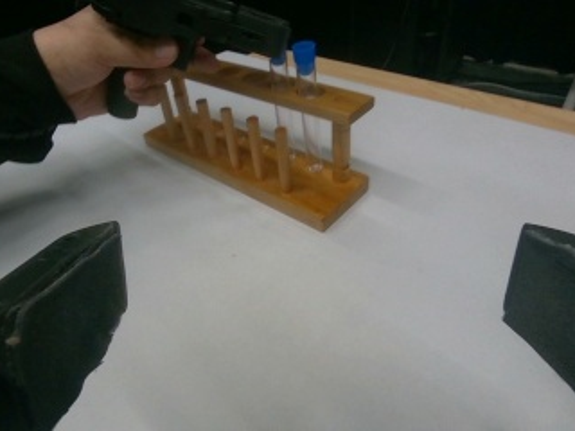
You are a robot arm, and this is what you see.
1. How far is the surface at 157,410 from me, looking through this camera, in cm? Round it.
That's 21 centimeters.
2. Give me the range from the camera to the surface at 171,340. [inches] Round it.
About 9 inches from the camera.
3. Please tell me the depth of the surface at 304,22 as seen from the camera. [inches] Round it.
I'd estimate 63 inches.
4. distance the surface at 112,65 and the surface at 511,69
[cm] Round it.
Approximately 220 centimeters.
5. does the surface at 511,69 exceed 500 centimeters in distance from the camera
No
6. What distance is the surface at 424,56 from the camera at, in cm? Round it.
Roughly 164 centimeters from the viewpoint.
